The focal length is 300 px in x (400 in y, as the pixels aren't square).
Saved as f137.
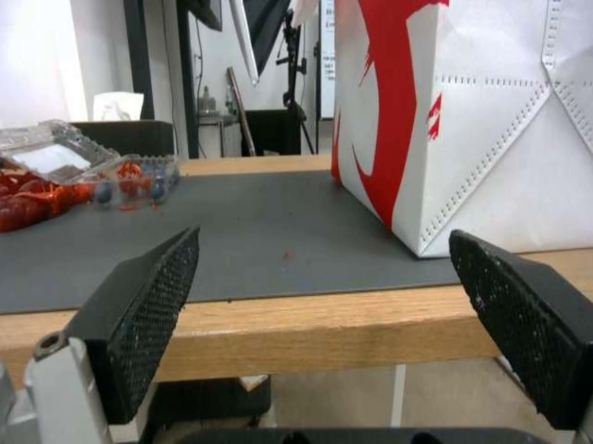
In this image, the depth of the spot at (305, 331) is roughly 167 mm.
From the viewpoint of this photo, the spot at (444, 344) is 171 mm away.
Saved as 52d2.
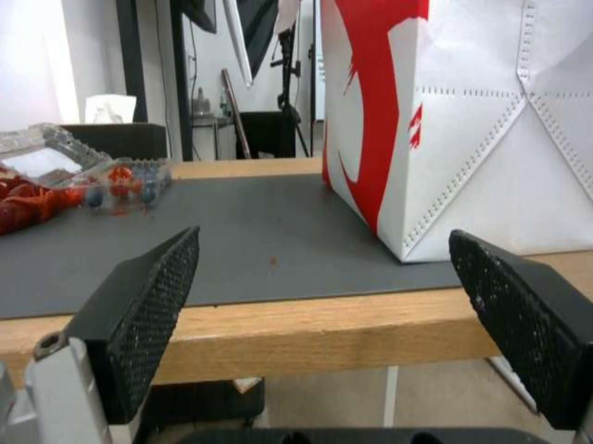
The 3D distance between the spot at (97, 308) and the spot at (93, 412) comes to 22 mm.
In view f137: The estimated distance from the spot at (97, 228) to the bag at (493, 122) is 373 mm.
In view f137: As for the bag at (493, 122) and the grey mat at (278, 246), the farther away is the grey mat.
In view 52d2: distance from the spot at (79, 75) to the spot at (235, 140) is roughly 1874 mm
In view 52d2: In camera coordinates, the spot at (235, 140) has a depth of 2622 mm.
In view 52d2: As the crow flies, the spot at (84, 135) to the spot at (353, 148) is 643 mm.
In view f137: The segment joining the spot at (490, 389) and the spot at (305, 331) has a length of 1427 mm.
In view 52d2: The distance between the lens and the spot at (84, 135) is 662 mm.
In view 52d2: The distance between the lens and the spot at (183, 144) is 1405 mm.
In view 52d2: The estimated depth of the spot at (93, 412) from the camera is 62 mm.
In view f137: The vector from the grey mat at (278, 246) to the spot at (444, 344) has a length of 143 mm.
